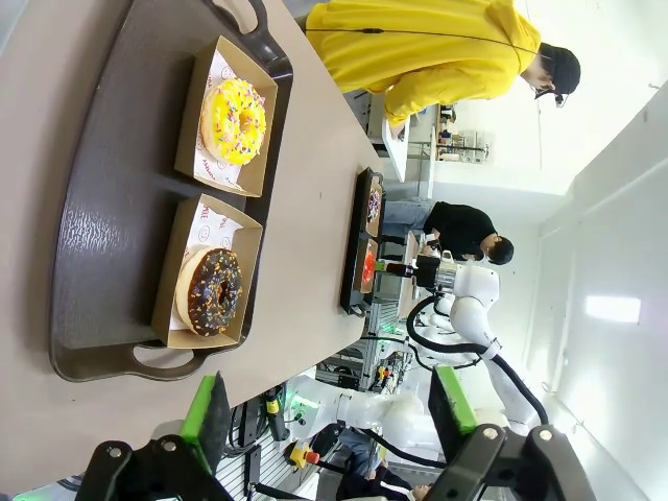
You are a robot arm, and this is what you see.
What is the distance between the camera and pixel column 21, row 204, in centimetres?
about 19.0 cm
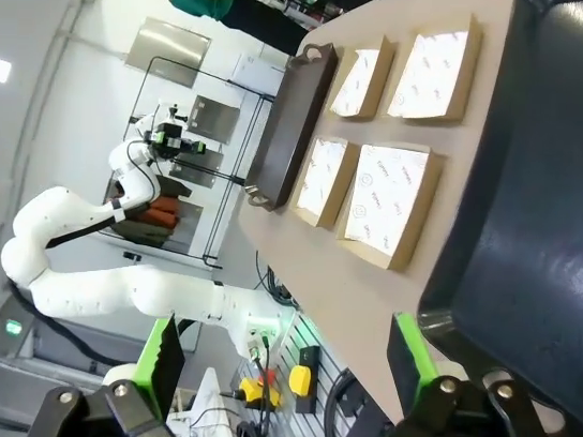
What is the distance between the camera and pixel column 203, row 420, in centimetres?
about 103.9 cm
